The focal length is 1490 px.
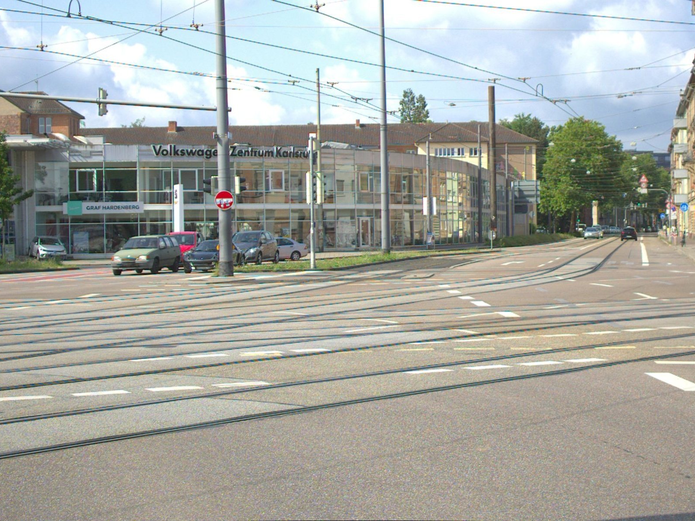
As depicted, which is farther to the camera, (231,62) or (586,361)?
(231,62)

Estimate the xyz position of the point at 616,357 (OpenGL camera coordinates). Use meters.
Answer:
(3.16, -1.13, -17.48)

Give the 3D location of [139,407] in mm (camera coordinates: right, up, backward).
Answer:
(-1836, -1289, -13169)

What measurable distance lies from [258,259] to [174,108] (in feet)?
32.3

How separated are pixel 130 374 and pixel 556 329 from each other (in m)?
8.50

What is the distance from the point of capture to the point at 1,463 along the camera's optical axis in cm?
980

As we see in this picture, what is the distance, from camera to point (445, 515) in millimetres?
8256

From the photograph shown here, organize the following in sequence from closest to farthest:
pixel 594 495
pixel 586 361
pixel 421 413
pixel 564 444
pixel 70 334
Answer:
pixel 594 495 → pixel 564 444 → pixel 421 413 → pixel 586 361 → pixel 70 334

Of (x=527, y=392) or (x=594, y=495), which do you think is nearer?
(x=594, y=495)

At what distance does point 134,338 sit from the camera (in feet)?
71.0

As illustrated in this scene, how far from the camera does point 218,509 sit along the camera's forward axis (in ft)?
27.5

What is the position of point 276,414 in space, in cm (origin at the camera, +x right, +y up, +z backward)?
(-59, -128, -1243)

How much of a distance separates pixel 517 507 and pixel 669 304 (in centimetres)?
2184

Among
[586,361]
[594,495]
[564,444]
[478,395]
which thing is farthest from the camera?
[586,361]

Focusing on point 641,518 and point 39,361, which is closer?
point 641,518

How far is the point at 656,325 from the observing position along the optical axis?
75.1 feet

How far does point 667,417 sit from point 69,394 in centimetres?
555

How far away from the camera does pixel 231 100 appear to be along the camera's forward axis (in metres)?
47.7

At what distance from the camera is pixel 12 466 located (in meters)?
9.73

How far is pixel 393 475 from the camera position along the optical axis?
9.53 m

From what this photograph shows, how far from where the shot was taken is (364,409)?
12.8 m

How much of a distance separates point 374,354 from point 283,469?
857 cm

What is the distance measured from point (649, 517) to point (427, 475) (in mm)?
1717
